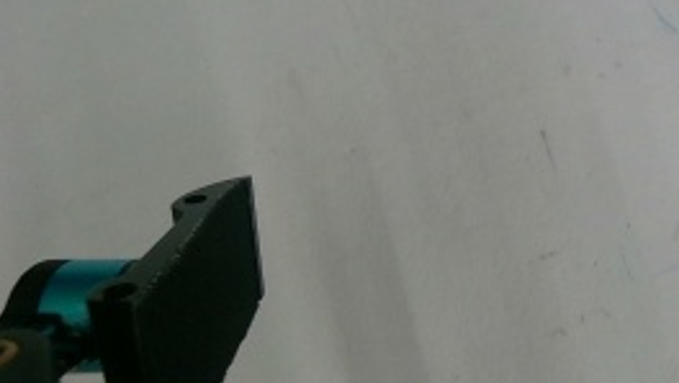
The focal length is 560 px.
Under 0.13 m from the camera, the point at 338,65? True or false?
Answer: false
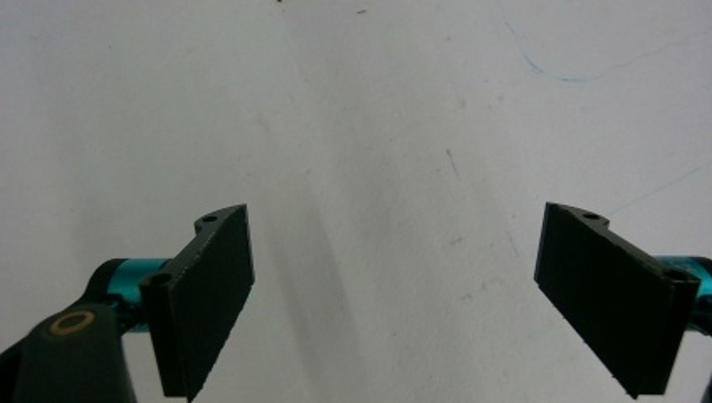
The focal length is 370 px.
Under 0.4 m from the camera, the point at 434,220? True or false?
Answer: true
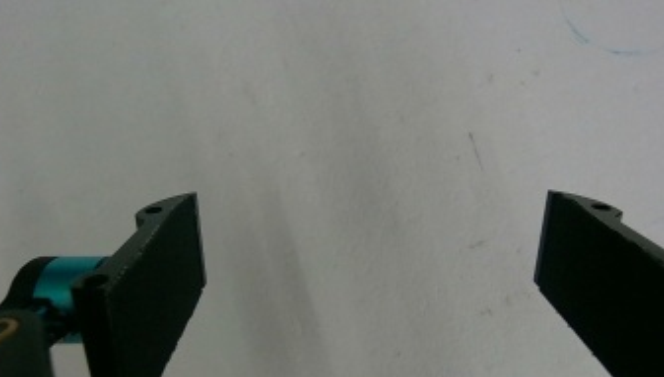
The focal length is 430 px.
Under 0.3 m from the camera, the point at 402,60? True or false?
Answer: true
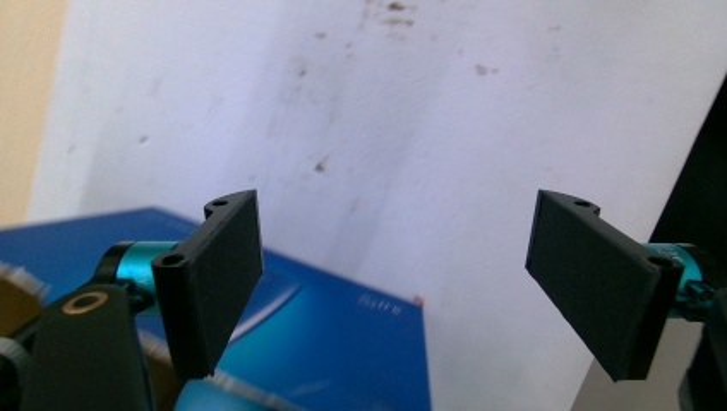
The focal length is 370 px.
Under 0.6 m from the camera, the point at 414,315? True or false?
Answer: true
